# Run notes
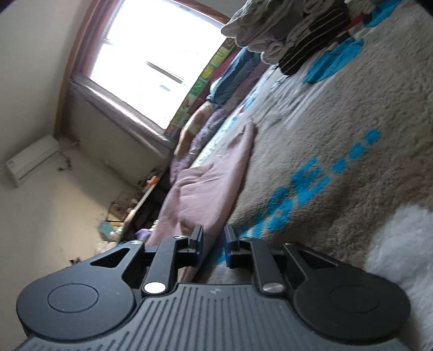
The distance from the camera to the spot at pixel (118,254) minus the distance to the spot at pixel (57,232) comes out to -146 centimetres.
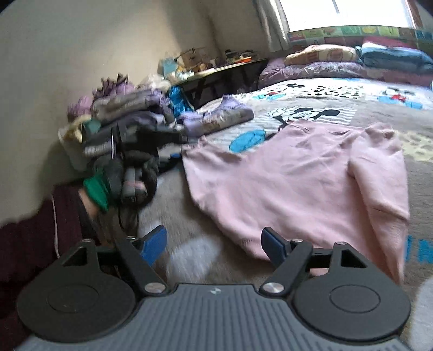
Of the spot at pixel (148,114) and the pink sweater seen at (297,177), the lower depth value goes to the pink sweater seen at (297,177).
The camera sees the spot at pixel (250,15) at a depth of 143 centimetres.
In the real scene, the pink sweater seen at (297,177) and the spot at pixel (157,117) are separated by 45 centimetres, point to point.
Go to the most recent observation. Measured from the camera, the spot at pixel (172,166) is 45 centimetres away.
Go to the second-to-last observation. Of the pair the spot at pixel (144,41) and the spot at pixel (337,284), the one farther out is the spot at pixel (144,41).
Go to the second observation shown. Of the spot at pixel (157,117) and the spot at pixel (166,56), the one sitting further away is the spot at pixel (166,56).
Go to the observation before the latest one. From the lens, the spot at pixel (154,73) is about 173 centimetres away.
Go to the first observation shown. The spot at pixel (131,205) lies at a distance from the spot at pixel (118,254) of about 226 centimetres.
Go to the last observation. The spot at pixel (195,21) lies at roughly 173 centimetres from the camera.
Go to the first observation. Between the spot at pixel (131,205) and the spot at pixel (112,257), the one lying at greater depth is the spot at pixel (131,205).
